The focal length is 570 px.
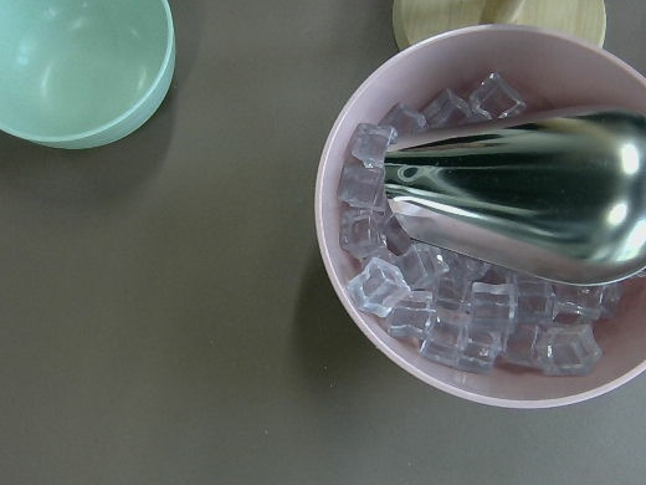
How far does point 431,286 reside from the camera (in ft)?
1.04

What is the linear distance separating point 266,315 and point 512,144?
0.18 m

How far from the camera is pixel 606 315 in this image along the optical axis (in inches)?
12.66

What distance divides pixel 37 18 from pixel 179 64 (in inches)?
3.77

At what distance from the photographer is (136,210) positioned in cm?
39.1

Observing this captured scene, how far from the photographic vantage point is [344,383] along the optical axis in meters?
0.36

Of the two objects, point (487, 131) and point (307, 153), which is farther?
point (307, 153)

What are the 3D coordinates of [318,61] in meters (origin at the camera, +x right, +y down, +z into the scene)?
(-0.003, -0.128, 0.411)

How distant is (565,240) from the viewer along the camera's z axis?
0.27 meters

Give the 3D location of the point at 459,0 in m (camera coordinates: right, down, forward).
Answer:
(0.097, -0.172, 0.409)

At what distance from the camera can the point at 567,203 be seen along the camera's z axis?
0.27 metres

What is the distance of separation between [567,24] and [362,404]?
0.976 feet

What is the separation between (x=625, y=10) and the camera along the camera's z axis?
0.41m

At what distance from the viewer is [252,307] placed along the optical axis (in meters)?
0.37

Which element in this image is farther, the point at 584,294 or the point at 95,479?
the point at 95,479

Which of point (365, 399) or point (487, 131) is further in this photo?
point (365, 399)

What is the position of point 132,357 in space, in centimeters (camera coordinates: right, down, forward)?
(-12.2, 7.4, 36.9)

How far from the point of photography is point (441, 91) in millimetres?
342

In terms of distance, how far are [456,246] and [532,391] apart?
0.269ft

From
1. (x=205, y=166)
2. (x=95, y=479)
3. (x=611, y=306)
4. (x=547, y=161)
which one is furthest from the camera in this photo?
(x=205, y=166)

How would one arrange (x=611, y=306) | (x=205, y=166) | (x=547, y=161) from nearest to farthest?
(x=547, y=161) < (x=611, y=306) < (x=205, y=166)

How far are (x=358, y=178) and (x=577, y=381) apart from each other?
155 millimetres

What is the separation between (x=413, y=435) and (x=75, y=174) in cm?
28.3
